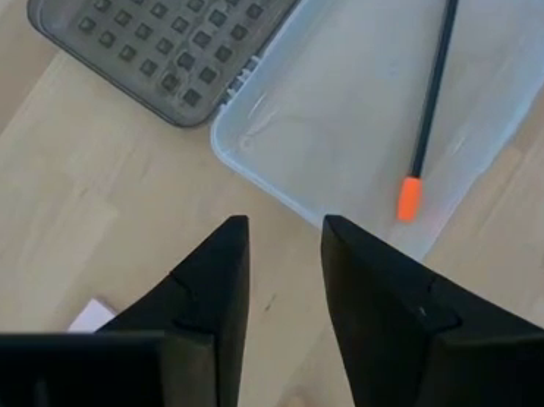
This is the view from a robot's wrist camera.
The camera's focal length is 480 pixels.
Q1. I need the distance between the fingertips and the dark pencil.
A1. Right now, the dark pencil is 18.9 centimetres from the gripper tips.

